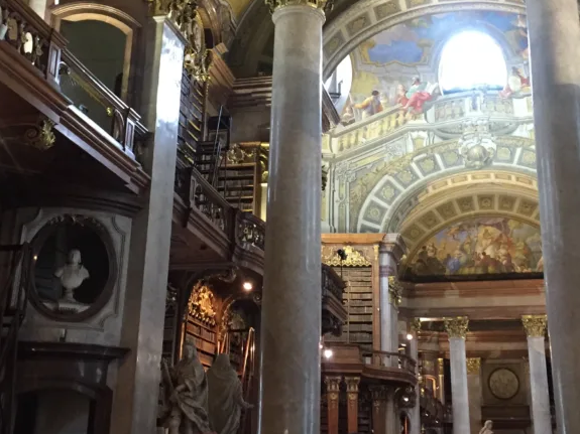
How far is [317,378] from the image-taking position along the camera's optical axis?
9282 mm

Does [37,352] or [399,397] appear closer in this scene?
[37,352]

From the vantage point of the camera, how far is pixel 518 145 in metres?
24.2

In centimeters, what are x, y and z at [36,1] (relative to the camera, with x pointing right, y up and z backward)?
(-316, 270, -1040)

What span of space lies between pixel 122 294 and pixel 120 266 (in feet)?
1.04

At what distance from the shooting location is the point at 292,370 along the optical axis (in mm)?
9060

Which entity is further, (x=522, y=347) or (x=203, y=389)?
(x=522, y=347)

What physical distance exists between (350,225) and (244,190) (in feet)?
29.0

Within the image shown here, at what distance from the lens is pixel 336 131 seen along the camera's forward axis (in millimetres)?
23530

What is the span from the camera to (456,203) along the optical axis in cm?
2746

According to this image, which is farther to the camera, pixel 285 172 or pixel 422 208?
pixel 422 208

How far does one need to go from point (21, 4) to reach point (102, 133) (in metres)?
1.64

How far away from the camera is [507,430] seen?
32.4 m

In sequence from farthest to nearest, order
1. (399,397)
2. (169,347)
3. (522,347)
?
(522,347)
(399,397)
(169,347)

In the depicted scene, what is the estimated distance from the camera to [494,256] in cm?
2829

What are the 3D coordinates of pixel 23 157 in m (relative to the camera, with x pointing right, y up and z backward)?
(-2.76, 0.63, -8.80)

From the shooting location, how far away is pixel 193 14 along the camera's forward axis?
37.5 ft

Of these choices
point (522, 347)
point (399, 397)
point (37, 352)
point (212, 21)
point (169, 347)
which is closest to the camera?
point (37, 352)

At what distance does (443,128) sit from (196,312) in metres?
12.8

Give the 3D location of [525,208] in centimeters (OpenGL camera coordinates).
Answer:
(785, 26, -2746)

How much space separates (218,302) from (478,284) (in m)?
15.9

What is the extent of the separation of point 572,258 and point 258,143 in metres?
8.43

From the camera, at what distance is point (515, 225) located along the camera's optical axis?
91.9 ft
